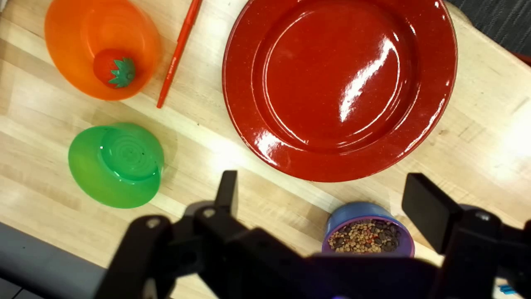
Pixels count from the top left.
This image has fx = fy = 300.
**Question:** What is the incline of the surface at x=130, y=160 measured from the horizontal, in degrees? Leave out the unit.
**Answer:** 1

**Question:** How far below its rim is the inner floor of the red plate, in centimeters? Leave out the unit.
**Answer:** 2

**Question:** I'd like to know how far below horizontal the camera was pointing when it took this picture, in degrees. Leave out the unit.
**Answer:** 66

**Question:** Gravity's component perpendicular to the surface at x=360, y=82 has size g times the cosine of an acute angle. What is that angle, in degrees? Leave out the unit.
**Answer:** 0

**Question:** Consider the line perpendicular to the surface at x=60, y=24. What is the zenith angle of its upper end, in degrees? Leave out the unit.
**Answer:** 63

